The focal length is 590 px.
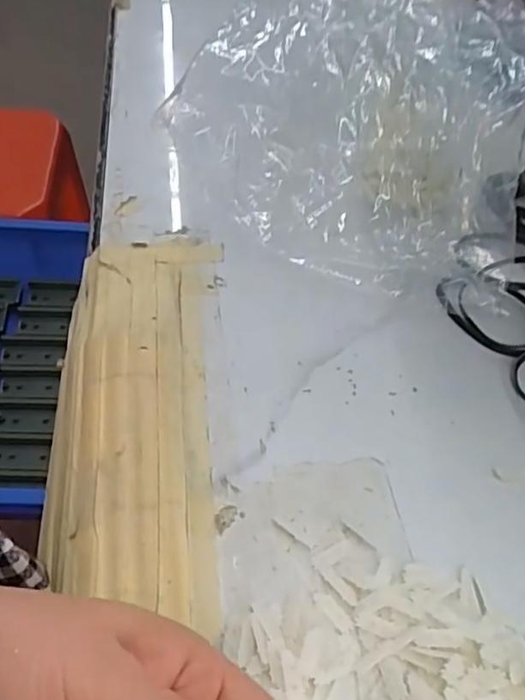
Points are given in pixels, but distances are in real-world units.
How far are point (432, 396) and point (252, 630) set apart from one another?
15.9 cm

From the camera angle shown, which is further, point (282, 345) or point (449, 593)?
point (282, 345)

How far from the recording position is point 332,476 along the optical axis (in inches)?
11.13

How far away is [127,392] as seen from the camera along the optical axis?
0.960 feet

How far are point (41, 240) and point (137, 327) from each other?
0.46 meters

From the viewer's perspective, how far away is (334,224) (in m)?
0.40

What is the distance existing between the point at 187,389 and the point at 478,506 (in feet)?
0.50

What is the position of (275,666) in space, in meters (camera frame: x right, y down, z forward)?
(0.005, 0.122, 0.215)

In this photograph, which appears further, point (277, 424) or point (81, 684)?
point (277, 424)

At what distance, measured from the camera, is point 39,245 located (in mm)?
727

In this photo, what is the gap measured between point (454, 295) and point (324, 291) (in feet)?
0.24

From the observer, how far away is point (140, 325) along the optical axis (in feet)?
1.06

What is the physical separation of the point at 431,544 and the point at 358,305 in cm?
14.3

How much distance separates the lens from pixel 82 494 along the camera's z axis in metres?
0.26

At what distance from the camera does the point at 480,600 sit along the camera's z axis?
0.25 m

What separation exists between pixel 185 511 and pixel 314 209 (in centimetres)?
22.4

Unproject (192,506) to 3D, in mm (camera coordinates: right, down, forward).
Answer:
(-31, 71, 261)

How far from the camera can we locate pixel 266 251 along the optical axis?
37.5cm

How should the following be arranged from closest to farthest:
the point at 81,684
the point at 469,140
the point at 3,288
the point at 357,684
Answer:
the point at 81,684, the point at 357,684, the point at 469,140, the point at 3,288

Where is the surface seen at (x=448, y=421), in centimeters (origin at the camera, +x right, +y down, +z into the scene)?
(9.6, 3.8, 31.2)

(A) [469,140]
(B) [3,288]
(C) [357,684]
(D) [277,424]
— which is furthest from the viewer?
(B) [3,288]

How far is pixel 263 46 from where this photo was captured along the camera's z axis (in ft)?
1.06

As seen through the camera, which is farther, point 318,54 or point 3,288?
point 3,288
